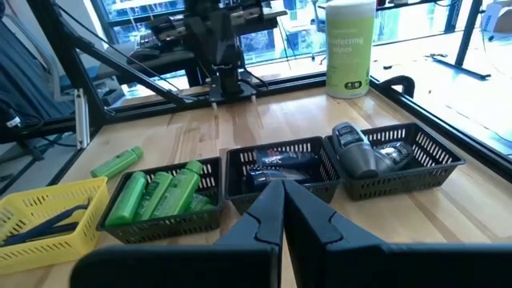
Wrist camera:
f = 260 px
Operator: Please compute the straight-line distance between the green bottle @ <122, 214> and the black tray @ <202, 221>.
Robot: Somewhere around 9.5cm.
Operator: width of the green bottle @ <122, 214>?
Robot: Roughly 2.9cm.
